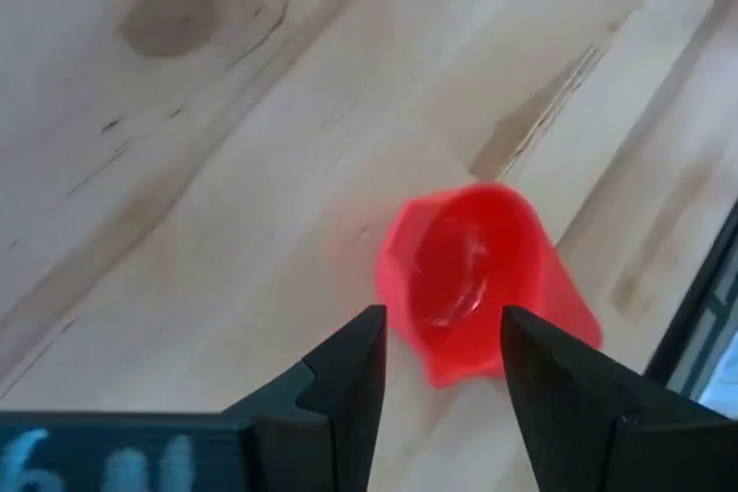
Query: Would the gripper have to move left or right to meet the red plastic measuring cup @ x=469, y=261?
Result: Right, I think.
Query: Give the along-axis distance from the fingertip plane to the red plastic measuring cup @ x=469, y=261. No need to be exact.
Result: Roughly 5 cm.
